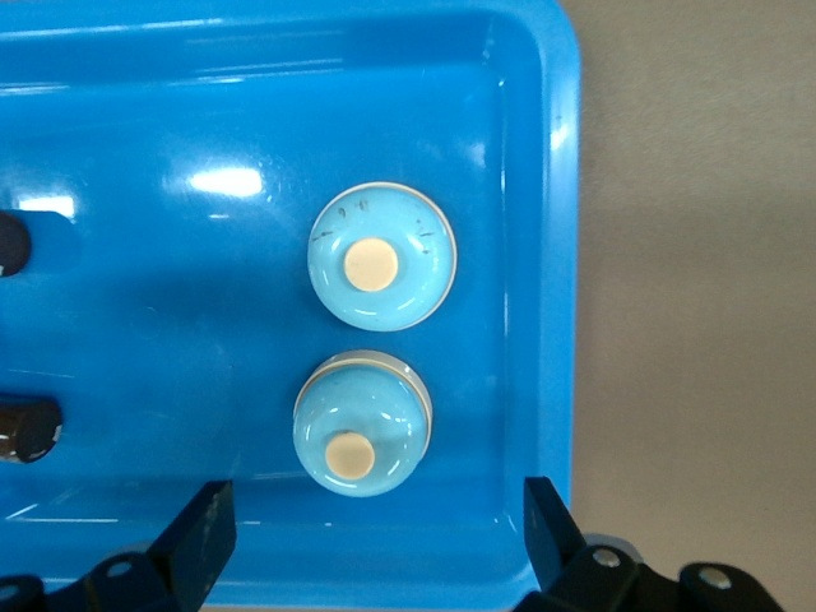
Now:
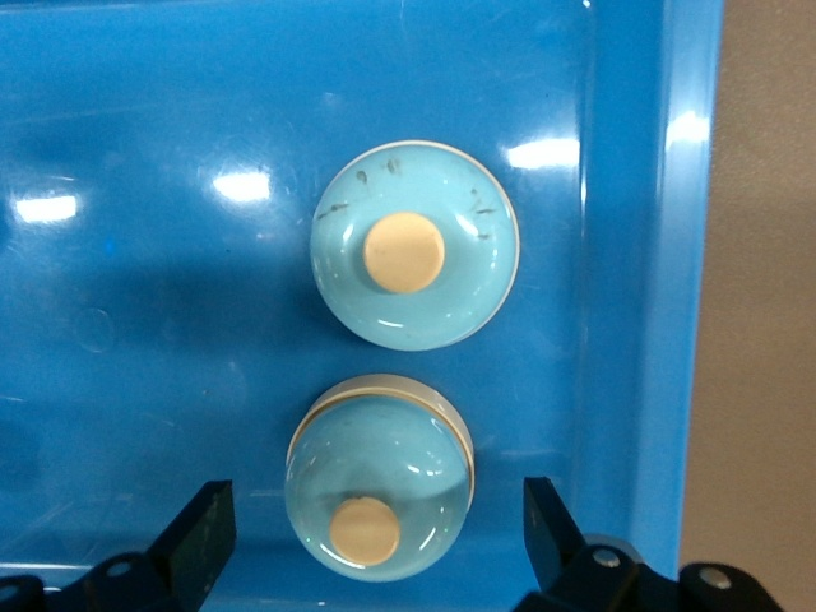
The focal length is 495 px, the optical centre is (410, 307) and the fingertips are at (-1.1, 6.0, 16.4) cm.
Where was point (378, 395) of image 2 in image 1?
[359, 364]
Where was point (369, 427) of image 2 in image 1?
[353, 386]
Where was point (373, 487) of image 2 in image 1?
[356, 426]
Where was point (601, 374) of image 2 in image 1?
[517, 344]
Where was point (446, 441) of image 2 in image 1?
[410, 397]
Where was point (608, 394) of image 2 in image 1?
[521, 359]
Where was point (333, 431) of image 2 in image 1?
[326, 390]
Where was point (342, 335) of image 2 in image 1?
[332, 321]
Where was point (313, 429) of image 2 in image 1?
[312, 389]
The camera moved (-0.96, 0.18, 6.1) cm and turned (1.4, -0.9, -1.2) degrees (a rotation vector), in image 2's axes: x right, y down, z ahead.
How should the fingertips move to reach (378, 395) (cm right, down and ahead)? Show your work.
In image 1: (359, 364)
Lens distortion: small
Corrected for the turn = (359, 364) rotated by (-1.4, 0.9, 1.2) degrees = (365, 375)
Shift in y = 375 - 395 = -20 px
Pixels from centre = 375 - 307 = 68 px
Depth = (focal length * move down - pixels from centre * move ahead) / shift = (495 * 0.18 - 68 * 6.1) / (-20) = (89.1 - 414.8) / (-20) = -325.7 / (-20) = 16.3 cm
Right of the camera = (x - centre x) * depth / focal length = (378 - 410) * 16.3 / 495 = -1.1 cm
Down from the camera = (y - centre y) * depth / focal length = (395 - 307) * 16.3 / 495 = 2.9 cm
Offset = (right, down, depth) - fingertips = (-1.1, 2.9, 16.3) - (-1.1, 6.0, 16.4) = (0.0, -3.1, -0.1) cm
Between the fingers? no
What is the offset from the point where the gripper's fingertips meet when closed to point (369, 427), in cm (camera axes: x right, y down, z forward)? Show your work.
In image 1: (353, 386)
Lens distortion: small
Corrected for the turn = (353, 386) rotated by (-1.4, 0.9, 1.2) degrees = (359, 397)
Shift in y = 397 - 427 = -30 px
Pixels from centre = 397 - 307 = 90 px
Depth = (focal length * move down - pixels from centre * move ahead) / shift = (495 * 0.18 - 90 * 6.1) / (-30) = (89.1 - 549) / (-30) = -459.9 / (-30) = 15.3 cm
Right of the camera = (x - centre x) * depth / focal length = (369 - 410) * 15.3 / 495 = -1.3 cm
Down from the camera = (y - centre y) * depth / focal length = (427 - 307) * 15.3 / 495 = 3.7 cm
Offset = (right, down, depth) - fingertips = (-1.3, 3.7, 15.3) - (-1.1, 6.0, 16.4) = (-0.2, -2.3, -1.1) cm
Between the fingers? no
